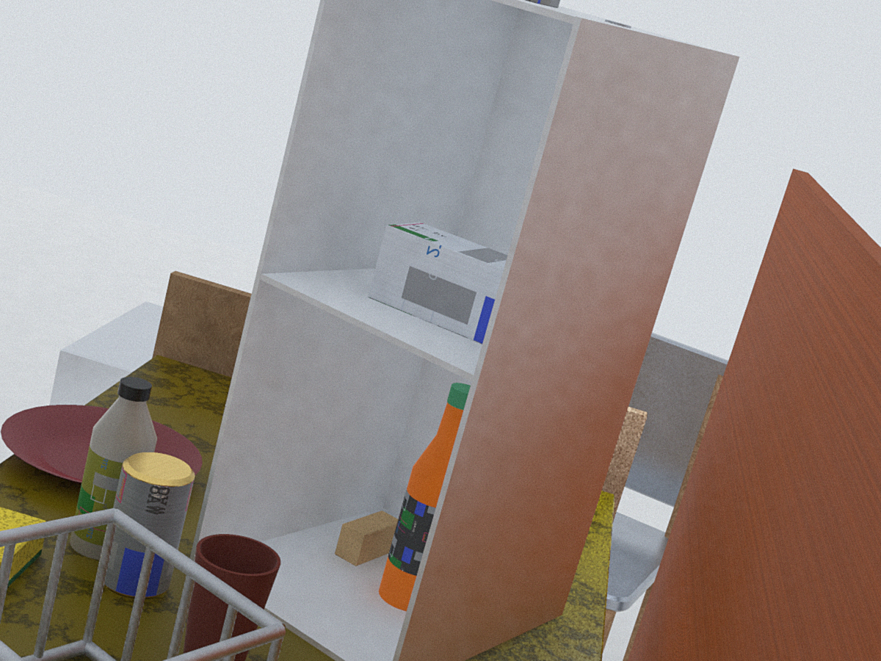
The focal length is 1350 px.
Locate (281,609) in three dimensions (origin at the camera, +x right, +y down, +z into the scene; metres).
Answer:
(-0.151, 0.265, 1.283)

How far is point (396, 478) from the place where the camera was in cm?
156.1

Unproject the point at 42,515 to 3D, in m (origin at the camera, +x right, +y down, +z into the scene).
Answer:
(-0.398, 0.185, 1.350)

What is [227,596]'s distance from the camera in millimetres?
1017

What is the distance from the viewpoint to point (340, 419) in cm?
144.0

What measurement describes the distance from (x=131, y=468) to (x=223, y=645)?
0.316 metres

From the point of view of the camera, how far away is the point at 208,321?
1.888 meters

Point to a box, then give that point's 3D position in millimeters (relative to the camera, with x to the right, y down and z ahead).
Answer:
(366, 537), at (-77, 216, 1406)

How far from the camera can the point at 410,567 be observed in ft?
4.373

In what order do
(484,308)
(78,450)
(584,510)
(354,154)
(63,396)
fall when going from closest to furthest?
(484,308), (354,154), (584,510), (78,450), (63,396)

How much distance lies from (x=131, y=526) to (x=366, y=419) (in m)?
0.436

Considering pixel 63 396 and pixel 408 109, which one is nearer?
pixel 408 109

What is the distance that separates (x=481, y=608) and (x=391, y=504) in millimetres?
309

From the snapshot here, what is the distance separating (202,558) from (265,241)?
304 mm

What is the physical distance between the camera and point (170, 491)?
121.3cm

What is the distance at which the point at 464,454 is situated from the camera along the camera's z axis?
1.145 meters

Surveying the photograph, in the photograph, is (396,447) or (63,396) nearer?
(396,447)

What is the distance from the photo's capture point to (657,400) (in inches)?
108.78
